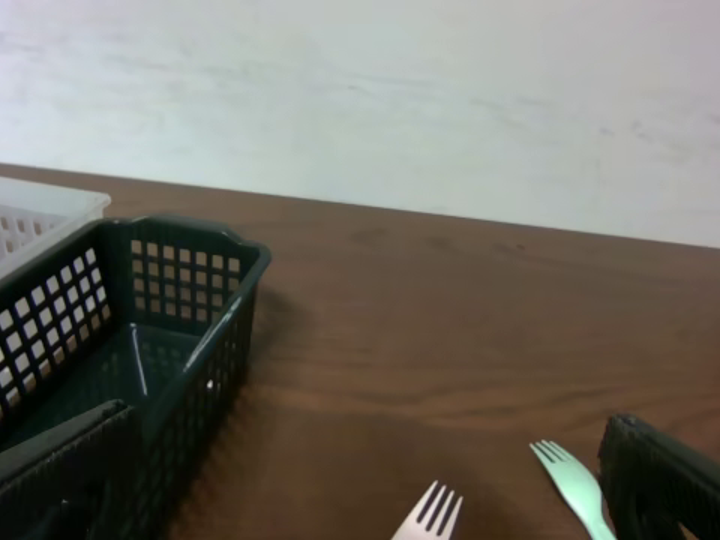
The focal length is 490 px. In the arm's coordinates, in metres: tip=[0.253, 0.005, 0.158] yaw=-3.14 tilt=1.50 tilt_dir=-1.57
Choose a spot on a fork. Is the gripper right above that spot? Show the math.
Fork: at (576, 485)
Going straight down, the gripper lands: below the picture
Offset right in the picture ≈ 0.134 m
Offset up in the picture ≈ 0.124 m
Picture right, in the arm's axes = (cos(yaw), sin(yaw)) = (cos(-3.14), sin(-3.14)) = (-1.000, -0.002)
Picture up, in the arm's axes = (-sin(yaw), cos(yaw)) = (0.002, -1.000)
Move = offset right × picture right + offset up × picture up = 0.134 × (-1.000, -0.002) + 0.124 × (0.002, -1.000) = (-0.134, -0.124) m
New position = tip + move = (0.253, 0.005) + (-0.134, -0.124) = (0.119, -0.119) m
Length of the move = √((-0.134)² + (-0.124)²) = 0.183 m
Lined up (within 0.02 m)? 0.183 ≥ 0.02, so no
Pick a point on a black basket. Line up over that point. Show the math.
Black basket: at (113, 321)
Going straight down, the gripper lands: below the picture
Offset right in the picture ≈ -0.180 m
Offset up in the picture ≈ 0.224 m
Picture right, in the arm's axes = (cos(yaw), sin(yaw)) = (cos(-3.14), sin(-3.14)) = (-1.000, -0.002)
Picture up, in the arm's axes = (-sin(yaw), cos(yaw)) = (0.002, -1.000)
Move = offset right × picture right + offset up × picture up = -0.180 × (-1.000, -0.002) + 0.224 × (0.002, -1.000) = (0.180, -0.224) m
New position = tip + move = (0.253, 0.005) + (0.180, -0.224) = (0.433, -0.219) m
Length of the move = √(0.180² + (-0.224)²) = 0.287 m
Lined up to begin with (within 0.02 m)? 0.287 ≥ 0.02, so no
